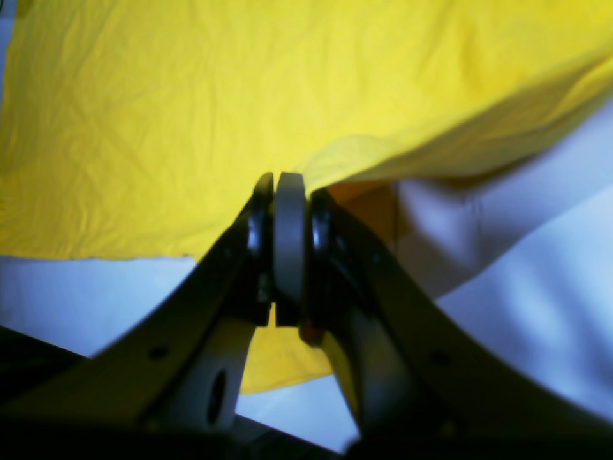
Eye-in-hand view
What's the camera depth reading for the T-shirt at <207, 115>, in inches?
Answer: 11.1 inches
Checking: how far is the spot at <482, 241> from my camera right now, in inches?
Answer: 6.9 inches
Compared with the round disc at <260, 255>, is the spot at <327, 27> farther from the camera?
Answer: I can't find the round disc in this picture.
